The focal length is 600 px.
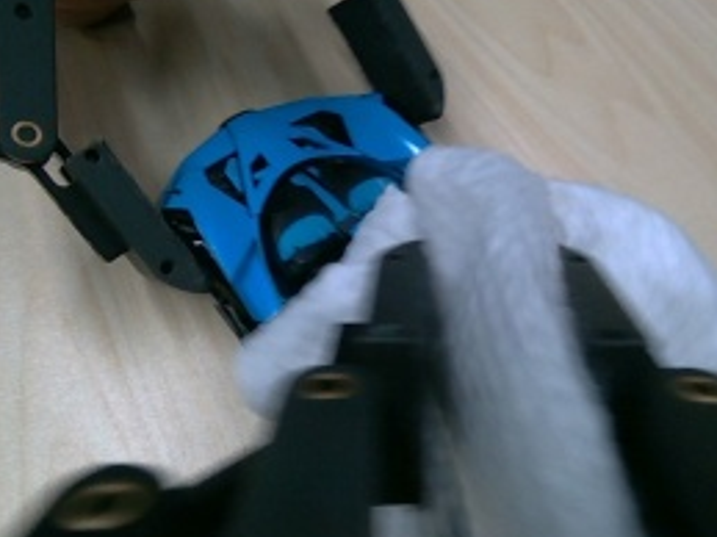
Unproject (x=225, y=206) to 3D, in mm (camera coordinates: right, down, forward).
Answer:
(-31, -15, 146)

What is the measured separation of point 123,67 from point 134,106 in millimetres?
19

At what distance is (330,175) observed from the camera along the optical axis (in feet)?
0.494

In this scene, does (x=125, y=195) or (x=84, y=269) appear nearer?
(x=125, y=195)

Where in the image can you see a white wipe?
[499,330]

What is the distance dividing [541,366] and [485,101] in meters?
0.137

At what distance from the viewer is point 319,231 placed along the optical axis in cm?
13.9

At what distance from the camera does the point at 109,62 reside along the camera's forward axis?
0.202m

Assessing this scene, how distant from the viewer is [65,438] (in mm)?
141

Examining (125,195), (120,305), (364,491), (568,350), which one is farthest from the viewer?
(120,305)

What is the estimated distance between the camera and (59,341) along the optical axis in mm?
153

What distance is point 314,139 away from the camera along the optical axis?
0.156m

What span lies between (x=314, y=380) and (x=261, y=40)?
169 millimetres

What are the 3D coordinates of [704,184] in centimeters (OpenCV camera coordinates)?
(10.7, -2.6, 17.4)

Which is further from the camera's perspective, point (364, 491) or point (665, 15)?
point (665, 15)

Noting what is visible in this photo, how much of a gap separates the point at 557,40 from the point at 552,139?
4.9cm

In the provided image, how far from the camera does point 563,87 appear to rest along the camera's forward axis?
196 mm

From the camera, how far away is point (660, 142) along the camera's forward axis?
0.600 ft
